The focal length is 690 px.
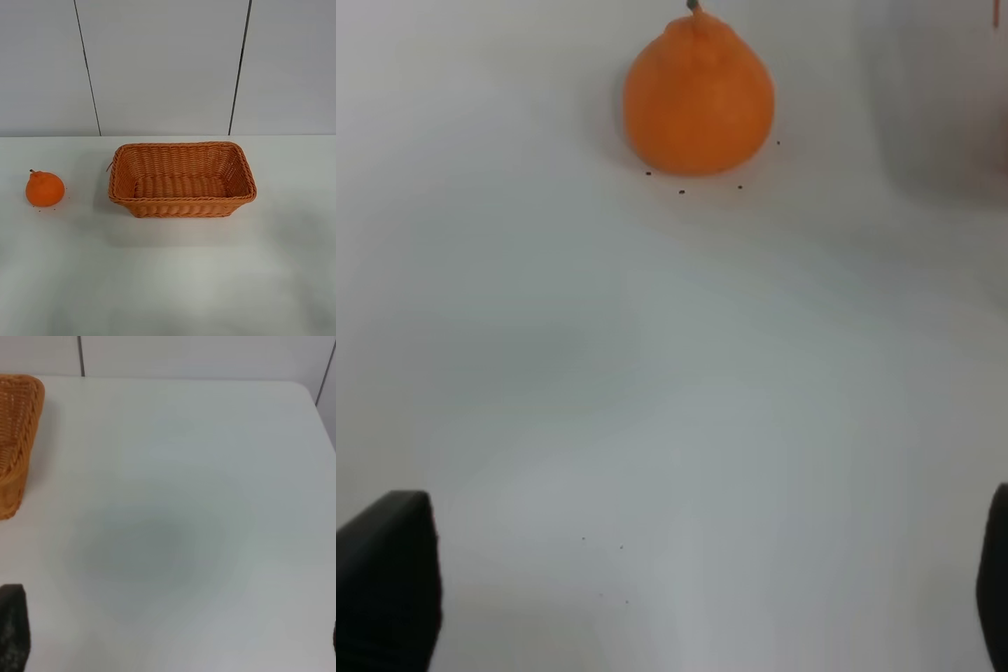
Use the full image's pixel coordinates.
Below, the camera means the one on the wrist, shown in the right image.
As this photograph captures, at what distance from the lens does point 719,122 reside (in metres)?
0.368

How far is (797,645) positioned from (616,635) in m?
0.076

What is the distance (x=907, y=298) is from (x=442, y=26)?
379 millimetres

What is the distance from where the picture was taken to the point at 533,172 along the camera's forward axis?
42.8 centimetres

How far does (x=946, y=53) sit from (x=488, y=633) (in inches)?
17.67

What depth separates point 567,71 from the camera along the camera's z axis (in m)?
0.472

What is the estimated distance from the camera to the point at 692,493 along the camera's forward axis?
32.8 centimetres

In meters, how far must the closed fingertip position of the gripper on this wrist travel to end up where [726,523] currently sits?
0.210

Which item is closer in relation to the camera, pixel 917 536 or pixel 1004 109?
pixel 917 536

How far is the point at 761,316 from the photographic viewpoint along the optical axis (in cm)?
37.3

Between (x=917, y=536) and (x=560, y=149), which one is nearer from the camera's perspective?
(x=917, y=536)

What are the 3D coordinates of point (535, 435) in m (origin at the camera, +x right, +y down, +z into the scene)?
(-0.067, 0.049, 0.346)

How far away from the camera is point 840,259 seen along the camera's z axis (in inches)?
15.56

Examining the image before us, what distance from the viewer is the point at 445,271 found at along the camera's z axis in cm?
39.7

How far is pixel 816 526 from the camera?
0.319m

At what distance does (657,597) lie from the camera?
307 mm

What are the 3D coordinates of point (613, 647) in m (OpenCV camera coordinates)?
(-0.024, 0.130, 0.298)

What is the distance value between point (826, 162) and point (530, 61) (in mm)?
218

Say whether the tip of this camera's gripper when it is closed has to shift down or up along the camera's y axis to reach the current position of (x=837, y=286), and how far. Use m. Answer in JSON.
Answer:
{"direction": "up", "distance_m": 0.062}

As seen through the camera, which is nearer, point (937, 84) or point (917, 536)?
point (917, 536)

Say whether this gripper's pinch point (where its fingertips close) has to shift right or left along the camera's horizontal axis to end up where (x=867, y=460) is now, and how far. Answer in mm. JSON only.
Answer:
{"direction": "right", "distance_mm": 86}

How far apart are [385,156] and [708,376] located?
25.7 centimetres

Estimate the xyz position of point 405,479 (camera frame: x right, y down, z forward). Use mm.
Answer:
(-127, 68, 337)

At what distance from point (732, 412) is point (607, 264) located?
11.6 cm

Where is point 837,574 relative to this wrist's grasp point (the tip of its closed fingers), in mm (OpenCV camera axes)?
(66, 70, 190)
